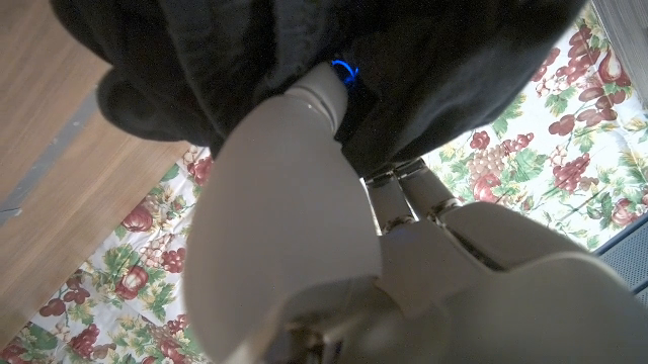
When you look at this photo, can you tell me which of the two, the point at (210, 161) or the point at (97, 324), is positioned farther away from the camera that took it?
point at (97, 324)
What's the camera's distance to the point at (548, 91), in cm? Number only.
48.4
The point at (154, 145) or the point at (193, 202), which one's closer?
point at (154, 145)
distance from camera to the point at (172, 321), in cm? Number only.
56.9
